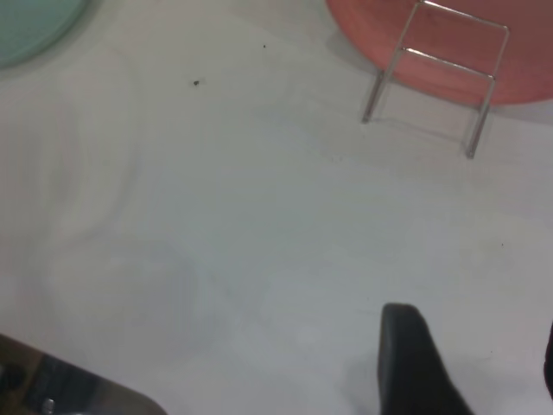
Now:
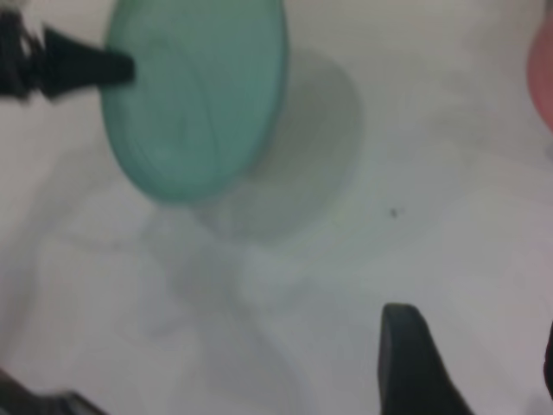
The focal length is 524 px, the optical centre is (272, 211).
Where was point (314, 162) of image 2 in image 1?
[123, 33]
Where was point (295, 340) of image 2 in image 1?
[95, 201]
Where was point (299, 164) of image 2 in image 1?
[106, 33]
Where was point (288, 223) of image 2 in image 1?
[92, 91]
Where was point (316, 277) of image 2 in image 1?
[120, 144]
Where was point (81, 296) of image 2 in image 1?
out of view
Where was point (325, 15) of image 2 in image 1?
out of view
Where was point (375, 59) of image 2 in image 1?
out of view
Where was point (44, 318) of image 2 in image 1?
out of view
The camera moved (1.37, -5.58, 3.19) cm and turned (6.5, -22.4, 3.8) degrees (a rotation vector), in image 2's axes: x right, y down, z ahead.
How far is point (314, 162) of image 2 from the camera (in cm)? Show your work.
Match in image 1: (123, 33)
Lens distortion: small
Corrected for the turn = (123, 33) rotated by (-6.5, 22.4, -3.8) degrees = (324, 106)
Disparity in y = 106 - 162 = -56 px
Pixels from centre = 106 - 211 = -105 px
Depth = (focal length * move down - pixels from centre * move ahead) / disparity = (524 * (-5.58) - (-105) * 3.19) / (-56) = (-2923.92 - (-334.95)) / (-56) = -2588.97 / (-56) = 46.2 cm
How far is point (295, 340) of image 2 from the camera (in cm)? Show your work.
Match in image 1: (95, 201)
Lens distortion: small
Corrected for the turn = (95, 201) rotated by (-6.5, 22.4, -3.8) degrees = (308, 265)
Disparity in y = 265 - 340 = -75 px
Pixels from centre = 265 - 211 = 54 px
Depth = (focal length * move down - pixels from centre * move ahead) / disparity = (524 * (-5.58) - 54 * 3.19) / (-75) = (-2923.92 - 172.26) / (-75) = -3096.18 / (-75) = 41.3 cm
